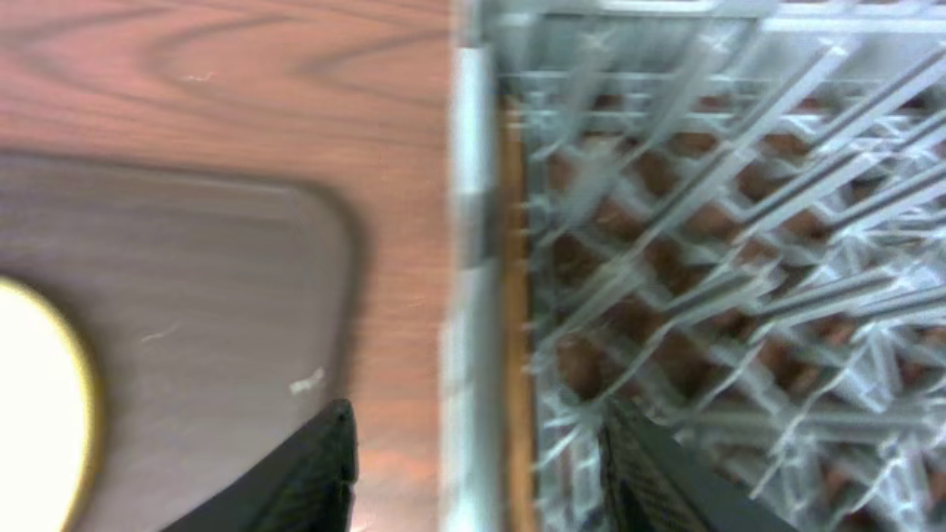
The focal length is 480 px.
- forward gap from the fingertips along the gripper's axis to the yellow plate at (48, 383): 11.8 cm
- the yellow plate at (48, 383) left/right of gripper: left
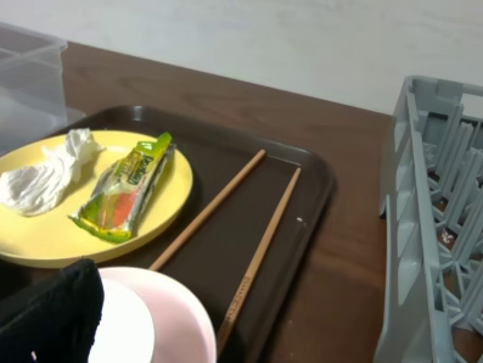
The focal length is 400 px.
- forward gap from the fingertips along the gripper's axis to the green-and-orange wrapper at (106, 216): 20.5 cm
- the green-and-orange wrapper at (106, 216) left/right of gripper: left
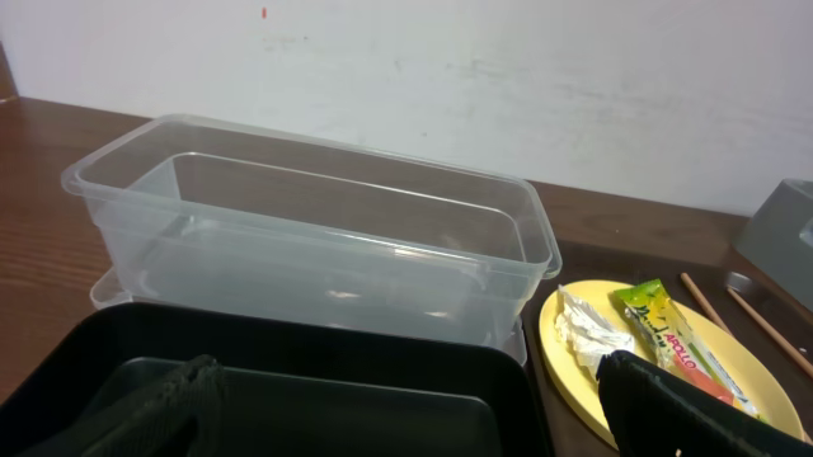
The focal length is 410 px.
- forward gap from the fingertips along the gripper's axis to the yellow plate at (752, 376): 16.7 cm
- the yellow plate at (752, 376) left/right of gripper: right
